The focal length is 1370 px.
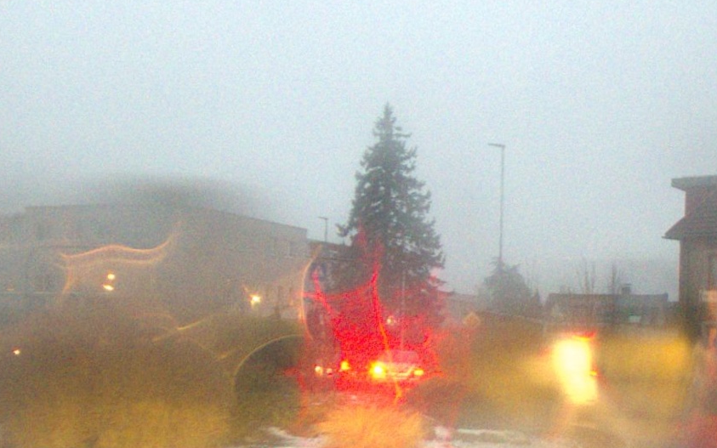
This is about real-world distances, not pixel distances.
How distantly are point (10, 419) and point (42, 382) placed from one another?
1.46 feet

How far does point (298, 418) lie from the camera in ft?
46.7

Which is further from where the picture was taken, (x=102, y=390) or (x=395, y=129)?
(x=395, y=129)

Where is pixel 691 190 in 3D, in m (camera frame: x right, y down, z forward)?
(16.12, -1.55, 65.95)

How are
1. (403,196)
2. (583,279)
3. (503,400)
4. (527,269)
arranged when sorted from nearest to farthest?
(503,400) → (583,279) → (527,269) → (403,196)

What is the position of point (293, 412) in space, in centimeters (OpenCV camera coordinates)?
(-66, 180, 1368)

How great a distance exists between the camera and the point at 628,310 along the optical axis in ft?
149

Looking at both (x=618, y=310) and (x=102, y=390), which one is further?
(x=618, y=310)

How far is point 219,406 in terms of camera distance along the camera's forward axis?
41.6 feet

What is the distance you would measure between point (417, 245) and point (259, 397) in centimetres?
6632

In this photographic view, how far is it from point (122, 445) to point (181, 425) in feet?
1.81

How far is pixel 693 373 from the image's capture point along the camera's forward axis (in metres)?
34.5

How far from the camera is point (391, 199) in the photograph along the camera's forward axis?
7783 centimetres

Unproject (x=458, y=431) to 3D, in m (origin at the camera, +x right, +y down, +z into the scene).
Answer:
(1.14, 2.25, 15.49)

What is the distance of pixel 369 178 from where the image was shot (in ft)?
261

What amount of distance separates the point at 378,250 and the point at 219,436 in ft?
210

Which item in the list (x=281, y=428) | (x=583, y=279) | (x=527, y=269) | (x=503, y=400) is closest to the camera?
(x=281, y=428)

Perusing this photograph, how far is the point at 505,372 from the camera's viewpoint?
18.0 m

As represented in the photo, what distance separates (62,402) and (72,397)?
9 centimetres

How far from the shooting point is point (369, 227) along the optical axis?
7771 cm

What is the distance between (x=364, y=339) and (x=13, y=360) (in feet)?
37.9

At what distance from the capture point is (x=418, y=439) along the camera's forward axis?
1333 cm

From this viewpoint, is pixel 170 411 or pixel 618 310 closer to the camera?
pixel 170 411
